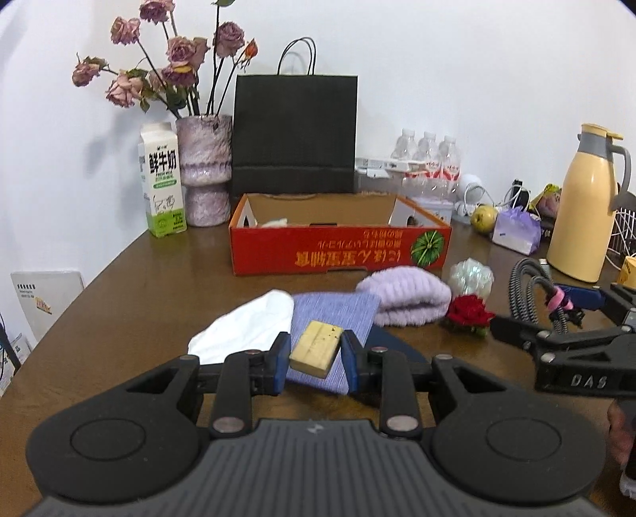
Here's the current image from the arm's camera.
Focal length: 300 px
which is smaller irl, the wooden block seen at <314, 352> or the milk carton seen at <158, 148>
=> The wooden block
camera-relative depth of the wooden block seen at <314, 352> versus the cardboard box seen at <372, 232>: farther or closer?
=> Closer
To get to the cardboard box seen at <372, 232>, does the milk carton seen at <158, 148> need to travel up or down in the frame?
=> Down
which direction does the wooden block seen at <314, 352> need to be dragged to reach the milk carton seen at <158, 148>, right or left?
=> Left
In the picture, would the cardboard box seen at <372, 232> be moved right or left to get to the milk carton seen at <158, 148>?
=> Left
